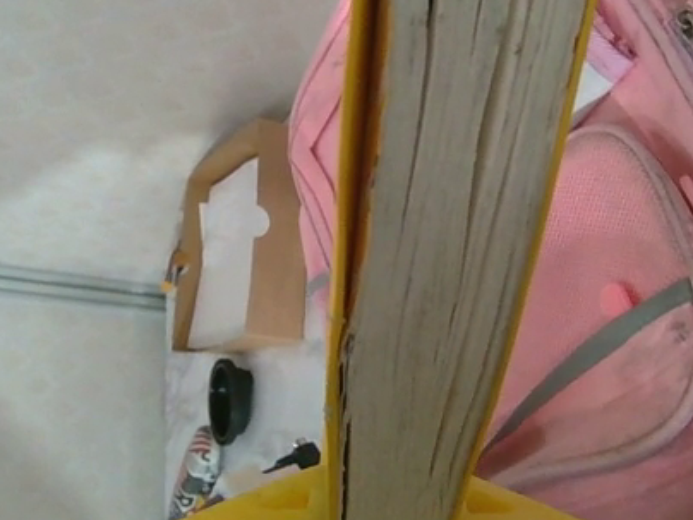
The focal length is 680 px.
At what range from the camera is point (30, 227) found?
34.67 inches

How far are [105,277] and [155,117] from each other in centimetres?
39.5

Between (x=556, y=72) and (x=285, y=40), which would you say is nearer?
(x=556, y=72)

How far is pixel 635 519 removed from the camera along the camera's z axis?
0.731ft

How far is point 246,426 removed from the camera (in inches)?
27.77

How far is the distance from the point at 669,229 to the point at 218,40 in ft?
1.64

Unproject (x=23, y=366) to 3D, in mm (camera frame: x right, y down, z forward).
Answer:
(-444, 146, 951)

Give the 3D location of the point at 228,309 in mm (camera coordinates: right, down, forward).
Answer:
(-121, 51, 711)

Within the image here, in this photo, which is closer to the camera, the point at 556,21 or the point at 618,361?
the point at 556,21

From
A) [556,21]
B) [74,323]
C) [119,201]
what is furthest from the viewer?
[74,323]

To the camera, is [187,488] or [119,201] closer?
[187,488]

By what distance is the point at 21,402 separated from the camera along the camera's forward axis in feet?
3.05

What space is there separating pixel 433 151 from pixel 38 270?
3.394 feet

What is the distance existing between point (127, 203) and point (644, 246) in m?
0.73

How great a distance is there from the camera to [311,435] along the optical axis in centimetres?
59.6

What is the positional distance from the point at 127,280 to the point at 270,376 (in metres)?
0.46

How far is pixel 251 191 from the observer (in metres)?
0.71

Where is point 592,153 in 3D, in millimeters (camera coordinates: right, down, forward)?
(95, -41, 254)

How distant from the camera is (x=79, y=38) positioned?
23.79 inches

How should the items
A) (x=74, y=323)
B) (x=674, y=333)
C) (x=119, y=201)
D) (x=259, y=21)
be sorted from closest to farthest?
(x=674, y=333)
(x=259, y=21)
(x=119, y=201)
(x=74, y=323)

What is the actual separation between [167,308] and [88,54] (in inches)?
18.26

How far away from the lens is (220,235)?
767mm

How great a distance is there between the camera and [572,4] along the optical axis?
0.168 feet
